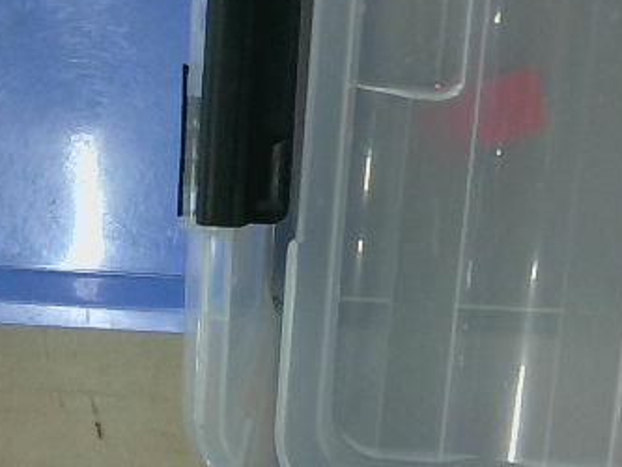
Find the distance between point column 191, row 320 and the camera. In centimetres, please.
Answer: 31.0 cm
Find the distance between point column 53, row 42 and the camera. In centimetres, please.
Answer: 44.9 cm
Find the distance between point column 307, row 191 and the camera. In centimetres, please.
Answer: 29.6 cm
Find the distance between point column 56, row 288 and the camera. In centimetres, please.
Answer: 46.4 cm
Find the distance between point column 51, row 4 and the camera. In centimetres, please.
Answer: 44.5 cm
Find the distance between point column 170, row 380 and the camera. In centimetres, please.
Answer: 48.8 cm
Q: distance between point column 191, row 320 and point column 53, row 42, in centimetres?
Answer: 21.3 cm
